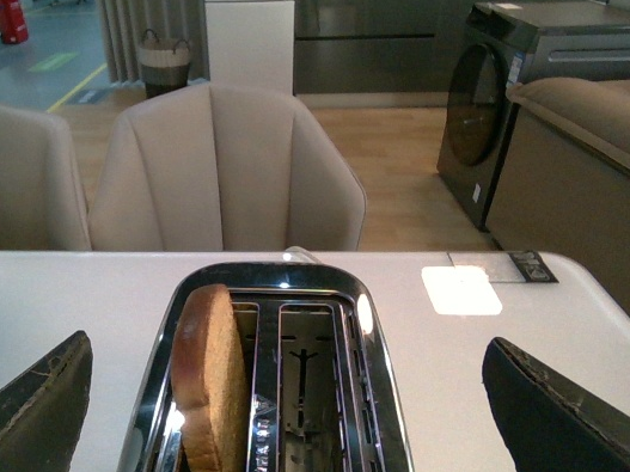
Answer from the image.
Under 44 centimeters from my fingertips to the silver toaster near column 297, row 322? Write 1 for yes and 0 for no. 1
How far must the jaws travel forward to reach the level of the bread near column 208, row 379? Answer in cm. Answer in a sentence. Ignoring sideways offset, the bread near column 208, row 379 is ahead of the fingertips along the gripper's pointing direction by 10.0 centimeters.
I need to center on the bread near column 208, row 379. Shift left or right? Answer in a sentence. Aligning the TCP with the bread near column 208, row 379 requires a shift to the left.
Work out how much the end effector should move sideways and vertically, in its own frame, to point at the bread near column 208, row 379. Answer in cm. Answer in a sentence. To line the gripper up with the bread near column 208, row 379 in its own frame, it should move 2.8 centimeters to the left and 11.2 centimeters down.
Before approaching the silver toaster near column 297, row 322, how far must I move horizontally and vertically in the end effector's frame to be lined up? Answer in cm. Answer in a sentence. The in-plane displacement from the gripper axis to the silver toaster near column 297, row 322 amounts to 2.7 centimeters to the right and 14.8 centimeters down.
